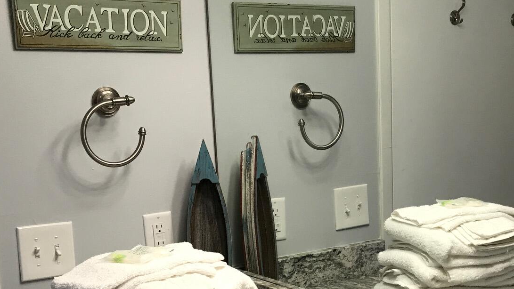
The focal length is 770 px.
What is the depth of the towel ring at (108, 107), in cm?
177.3
